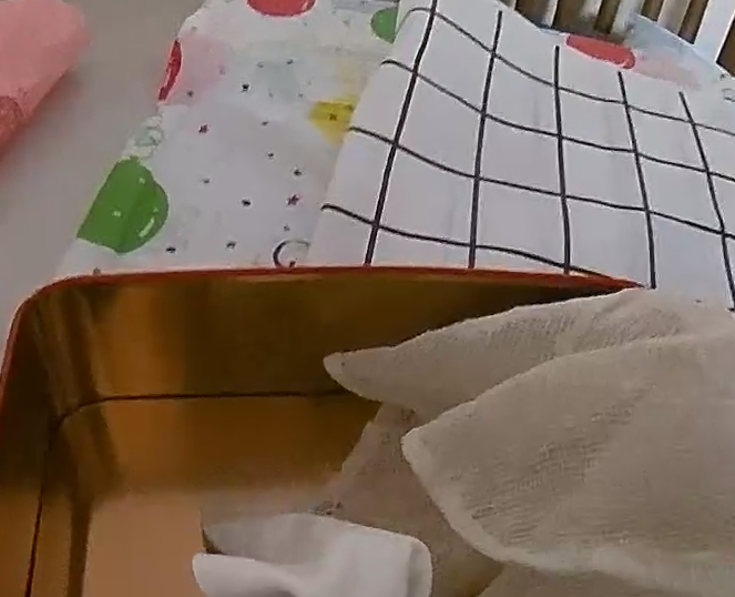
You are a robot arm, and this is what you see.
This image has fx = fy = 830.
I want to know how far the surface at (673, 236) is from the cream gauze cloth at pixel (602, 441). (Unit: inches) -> 7.9
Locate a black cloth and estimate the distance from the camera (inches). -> Can't see any black cloth
